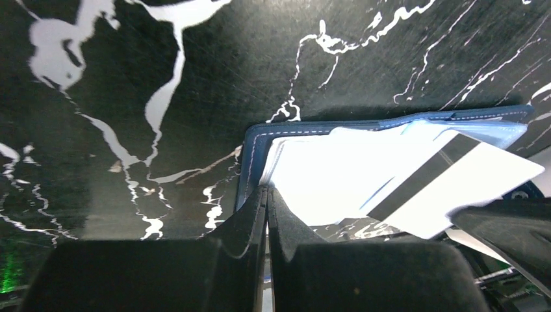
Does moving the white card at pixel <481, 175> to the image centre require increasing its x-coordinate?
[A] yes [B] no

[B]

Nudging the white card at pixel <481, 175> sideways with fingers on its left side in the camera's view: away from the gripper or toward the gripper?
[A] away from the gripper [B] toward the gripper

[A]

